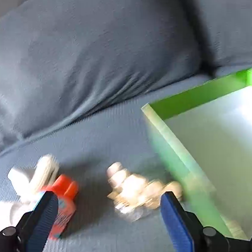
Could you estimate how far the red inhaler at column 65, row 200 is from the camera?
(a) 5 centimeters
(b) 11 centimeters
(c) 22 centimeters
(d) 45 centimeters
-> c
The green box at column 195, row 100 — depth?
(a) 25 centimeters
(b) 12 centimeters
(c) 37 centimeters
(d) 17 centimeters
-> a
What's farther from the viewpoint: the point at column 153, row 207 or the point at column 70, row 129?
(a) the point at column 70, row 129
(b) the point at column 153, row 207
-> a
Please tell me the depth of the point at column 168, row 166 as seen from the camera.
(a) 14 centimeters
(b) 23 centimeters
-> b
